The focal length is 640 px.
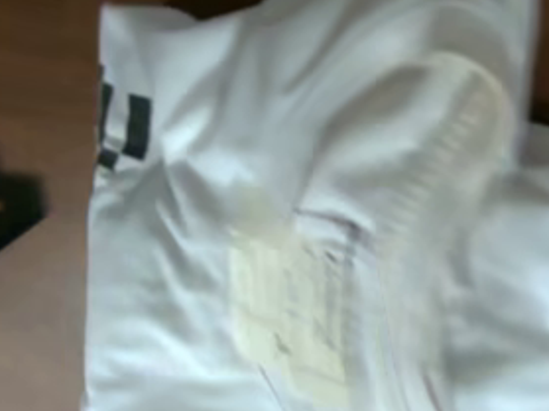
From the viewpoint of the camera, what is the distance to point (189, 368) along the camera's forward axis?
253 mm

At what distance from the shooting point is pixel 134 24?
254 millimetres

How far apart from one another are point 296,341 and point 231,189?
2.21 inches

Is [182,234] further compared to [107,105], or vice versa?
[107,105]

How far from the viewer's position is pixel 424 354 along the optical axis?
193 millimetres

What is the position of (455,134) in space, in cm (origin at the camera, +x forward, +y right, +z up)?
(16.8, 4.9, 1.9)

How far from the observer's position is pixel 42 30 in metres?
0.335

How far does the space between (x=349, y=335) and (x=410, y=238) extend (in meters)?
0.041

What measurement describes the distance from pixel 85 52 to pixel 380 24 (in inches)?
7.42

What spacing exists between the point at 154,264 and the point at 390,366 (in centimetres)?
10.2

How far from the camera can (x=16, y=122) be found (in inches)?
14.43

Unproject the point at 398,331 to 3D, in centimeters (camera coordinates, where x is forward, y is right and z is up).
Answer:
(18.9, 3.8, -3.8)

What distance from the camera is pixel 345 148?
0.180 meters

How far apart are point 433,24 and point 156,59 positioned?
0.116 m

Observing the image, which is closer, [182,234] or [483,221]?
[483,221]

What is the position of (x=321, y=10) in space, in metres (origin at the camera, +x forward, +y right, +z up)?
(0.190, 0.014, 0.057)

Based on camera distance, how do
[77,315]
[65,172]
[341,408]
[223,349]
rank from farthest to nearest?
[77,315] > [65,172] > [223,349] > [341,408]

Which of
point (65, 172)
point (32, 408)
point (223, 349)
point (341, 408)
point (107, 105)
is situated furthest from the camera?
point (32, 408)

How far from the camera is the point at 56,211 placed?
1.199 ft

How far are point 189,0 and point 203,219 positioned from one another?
0.099 m

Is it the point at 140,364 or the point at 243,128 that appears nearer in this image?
the point at 243,128

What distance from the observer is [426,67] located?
0.550 ft

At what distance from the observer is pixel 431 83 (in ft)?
0.546
